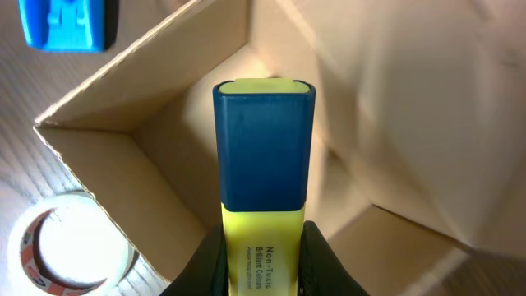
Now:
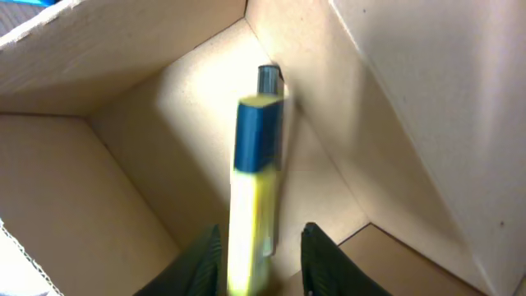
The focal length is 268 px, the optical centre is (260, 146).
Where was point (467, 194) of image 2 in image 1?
[431, 159]
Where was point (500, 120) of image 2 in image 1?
[452, 99]
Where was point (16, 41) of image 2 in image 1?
[100, 78]
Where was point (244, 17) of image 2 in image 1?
[247, 43]
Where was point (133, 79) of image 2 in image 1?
[164, 99]
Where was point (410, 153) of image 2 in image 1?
[380, 131]
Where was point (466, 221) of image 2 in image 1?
[433, 181]
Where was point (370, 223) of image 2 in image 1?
[372, 204]
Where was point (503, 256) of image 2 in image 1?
[469, 208]
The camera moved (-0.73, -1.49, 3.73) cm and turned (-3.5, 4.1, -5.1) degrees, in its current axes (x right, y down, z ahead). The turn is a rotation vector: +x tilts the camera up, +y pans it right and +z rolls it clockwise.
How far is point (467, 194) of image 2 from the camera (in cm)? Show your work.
Match in image 1: (431, 159)
Lens distortion: small
Corrected for the turn = (431, 159) rotated by (3.5, -4.1, 5.1) degrees = (404, 156)
Disparity in x = 404 − 467 = -63 px
Pixels from centre = 404 − 260 = 144 px
Depth = (focal length × move right − pixels from centre × move ahead) / disparity = (268 × (-0.73) − 144 × 3.73) / (-63) = (-195.64 − 537.12) / (-63) = -732.76 / (-63) = 11.6 cm
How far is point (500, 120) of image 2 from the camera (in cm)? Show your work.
Match in image 1: (452, 99)
Lens distortion: small
Corrected for the turn = (452, 99) rotated by (3.5, -4.1, 5.1) degrees = (430, 100)
Disparity in x = 430 − 500 = -70 px
Pixels from centre = 430 − 260 = 170 px
Depth = (focal length × move right − pixels from centre × move ahead) / disparity = (268 × (-0.73) − 170 × 3.73) / (-70) = (-195.64 − 634.1) / (-70) = -829.74 / (-70) = 11.9 cm
